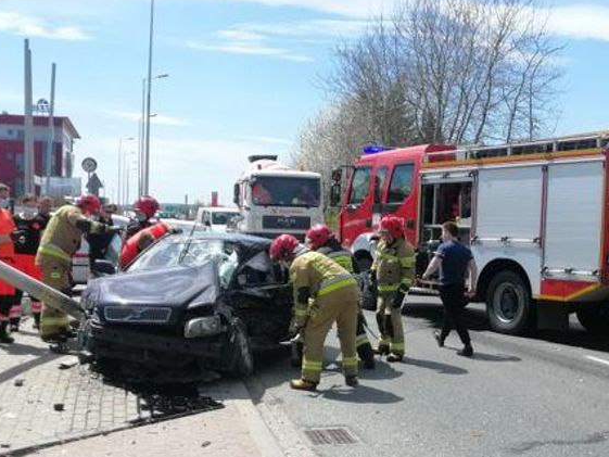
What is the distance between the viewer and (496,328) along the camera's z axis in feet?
41.1

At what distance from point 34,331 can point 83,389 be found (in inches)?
135

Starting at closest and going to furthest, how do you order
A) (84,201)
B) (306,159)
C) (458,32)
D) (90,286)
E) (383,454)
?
(383,454) → (90,286) → (84,201) → (458,32) → (306,159)

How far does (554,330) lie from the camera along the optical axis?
42.3 feet

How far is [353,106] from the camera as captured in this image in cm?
3645

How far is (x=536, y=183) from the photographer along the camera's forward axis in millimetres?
11893

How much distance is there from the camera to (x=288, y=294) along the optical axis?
386 inches

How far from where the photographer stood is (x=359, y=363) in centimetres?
981

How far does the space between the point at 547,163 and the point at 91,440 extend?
7.28 meters

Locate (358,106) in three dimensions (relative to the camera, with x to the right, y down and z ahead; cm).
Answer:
(210, -465, 3584)

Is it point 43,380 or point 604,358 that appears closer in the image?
point 43,380

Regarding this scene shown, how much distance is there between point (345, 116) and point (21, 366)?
29828mm

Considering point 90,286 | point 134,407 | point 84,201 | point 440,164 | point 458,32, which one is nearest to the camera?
point 134,407

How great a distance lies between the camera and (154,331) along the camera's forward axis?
323 inches

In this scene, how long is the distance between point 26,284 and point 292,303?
2.65 m

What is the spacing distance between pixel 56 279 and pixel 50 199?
2893 millimetres

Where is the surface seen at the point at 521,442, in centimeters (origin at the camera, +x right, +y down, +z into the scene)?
(157, 155, 660)

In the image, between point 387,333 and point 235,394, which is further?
point 387,333

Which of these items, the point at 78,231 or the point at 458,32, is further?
the point at 458,32

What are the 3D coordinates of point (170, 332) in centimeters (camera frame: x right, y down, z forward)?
(-116, 91, 821)

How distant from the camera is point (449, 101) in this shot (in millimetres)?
31773

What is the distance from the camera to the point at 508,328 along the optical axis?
12316mm

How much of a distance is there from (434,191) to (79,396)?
7.50m
